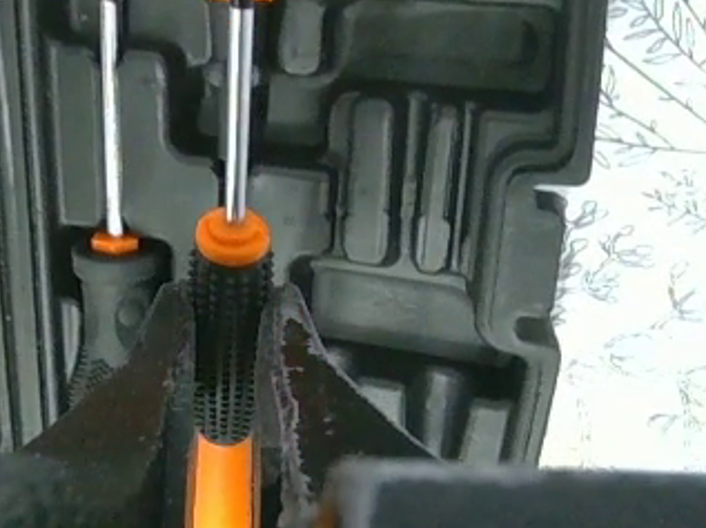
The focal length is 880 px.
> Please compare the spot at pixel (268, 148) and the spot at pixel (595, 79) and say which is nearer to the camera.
The spot at pixel (595, 79)
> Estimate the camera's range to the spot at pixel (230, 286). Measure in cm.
Roughly 13.0 cm
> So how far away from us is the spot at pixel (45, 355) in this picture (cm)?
Roughly 25.6 cm
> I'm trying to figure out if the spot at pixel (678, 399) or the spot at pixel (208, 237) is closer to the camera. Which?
The spot at pixel (208, 237)
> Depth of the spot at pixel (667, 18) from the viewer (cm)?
Roughly 21.4 cm
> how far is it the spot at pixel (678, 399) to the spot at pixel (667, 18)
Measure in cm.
Roughly 10.2 cm
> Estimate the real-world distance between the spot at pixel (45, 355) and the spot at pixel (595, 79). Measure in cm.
Roughly 17.2 cm
